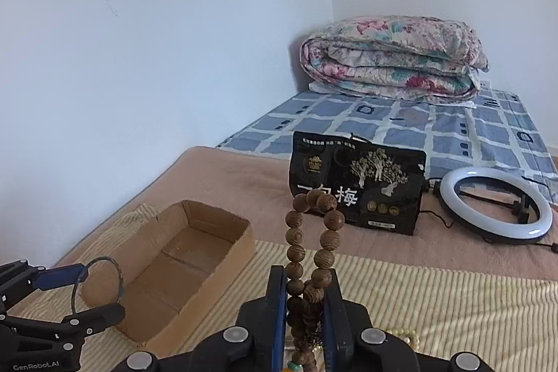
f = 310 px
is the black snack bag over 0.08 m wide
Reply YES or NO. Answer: YES
